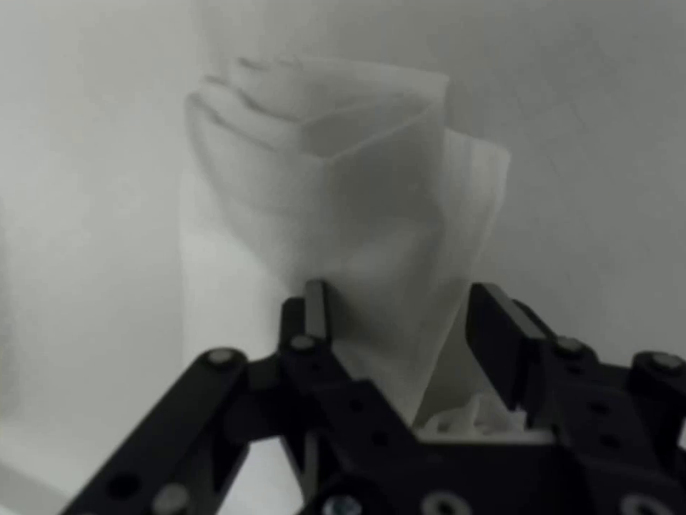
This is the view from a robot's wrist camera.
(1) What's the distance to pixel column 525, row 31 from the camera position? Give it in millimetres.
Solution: Depth: 161 millimetres.
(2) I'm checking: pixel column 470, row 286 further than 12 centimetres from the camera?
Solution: yes
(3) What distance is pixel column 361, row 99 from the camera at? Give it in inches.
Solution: The camera is 6.5 inches from pixel column 361, row 99.
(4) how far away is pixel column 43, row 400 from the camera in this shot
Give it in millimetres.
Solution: 296 millimetres from the camera.
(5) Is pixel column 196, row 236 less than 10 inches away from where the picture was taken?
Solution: yes
